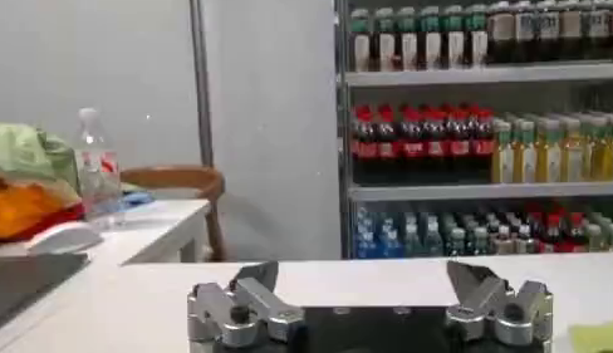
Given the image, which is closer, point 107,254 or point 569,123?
point 107,254

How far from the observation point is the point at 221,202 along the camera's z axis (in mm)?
1990

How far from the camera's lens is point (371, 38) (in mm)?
1256

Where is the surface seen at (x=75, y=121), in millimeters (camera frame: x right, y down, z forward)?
(-1069, -259, 2006)

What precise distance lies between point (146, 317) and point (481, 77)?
1.118m

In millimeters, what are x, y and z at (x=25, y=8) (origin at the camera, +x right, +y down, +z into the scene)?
(-1253, -755, 1933)

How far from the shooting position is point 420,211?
147.0 cm

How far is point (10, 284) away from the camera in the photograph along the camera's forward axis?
564 millimetres

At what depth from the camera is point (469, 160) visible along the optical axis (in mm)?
1280

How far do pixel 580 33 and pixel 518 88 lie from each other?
14.39 inches

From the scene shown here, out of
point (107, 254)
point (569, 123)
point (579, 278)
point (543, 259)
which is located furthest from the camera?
point (569, 123)

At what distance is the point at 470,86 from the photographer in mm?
1544

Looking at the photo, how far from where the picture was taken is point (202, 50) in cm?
186.6

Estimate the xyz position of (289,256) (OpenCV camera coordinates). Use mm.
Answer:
(-77, 383, 2001)

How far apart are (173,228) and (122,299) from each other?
0.972 feet

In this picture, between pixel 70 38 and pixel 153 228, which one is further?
pixel 70 38

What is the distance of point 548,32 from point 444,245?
743 mm

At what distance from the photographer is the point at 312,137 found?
1.873m

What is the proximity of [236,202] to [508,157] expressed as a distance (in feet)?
3.989

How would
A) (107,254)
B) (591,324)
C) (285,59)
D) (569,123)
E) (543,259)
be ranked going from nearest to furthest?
1. (591,324)
2. (543,259)
3. (107,254)
4. (569,123)
5. (285,59)

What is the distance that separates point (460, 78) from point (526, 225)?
0.529 metres

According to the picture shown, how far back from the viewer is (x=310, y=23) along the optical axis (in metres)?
1.787

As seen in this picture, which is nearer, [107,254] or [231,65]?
[107,254]
